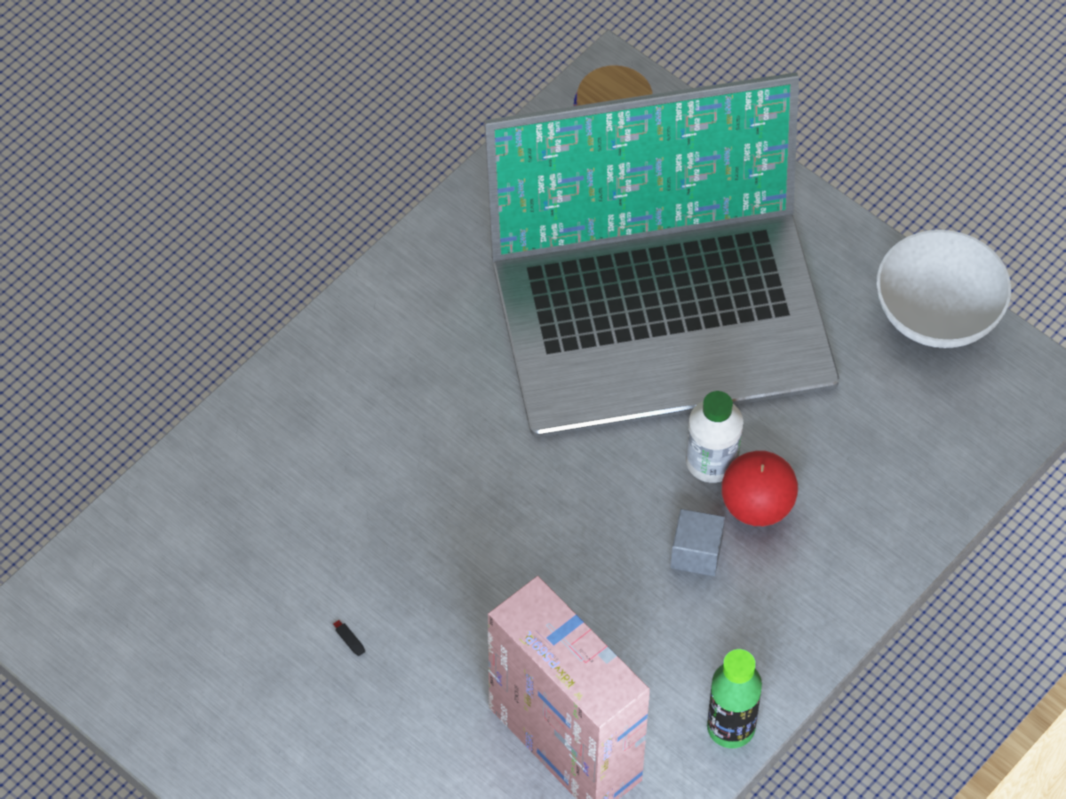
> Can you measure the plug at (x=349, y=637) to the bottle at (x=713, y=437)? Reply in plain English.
0.42 m or so.
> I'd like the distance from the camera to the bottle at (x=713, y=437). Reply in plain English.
Maybe 3.40 m.
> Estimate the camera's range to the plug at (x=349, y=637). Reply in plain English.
It's about 3.36 m away.
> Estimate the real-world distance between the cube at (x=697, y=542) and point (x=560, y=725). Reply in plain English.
About 0.29 m apart.
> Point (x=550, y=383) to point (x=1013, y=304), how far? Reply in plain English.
About 1.35 m.
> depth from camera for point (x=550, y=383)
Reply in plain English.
That's 3.51 m.
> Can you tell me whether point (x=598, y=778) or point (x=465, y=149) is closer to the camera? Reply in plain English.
It looks like point (x=598, y=778) is nearer.
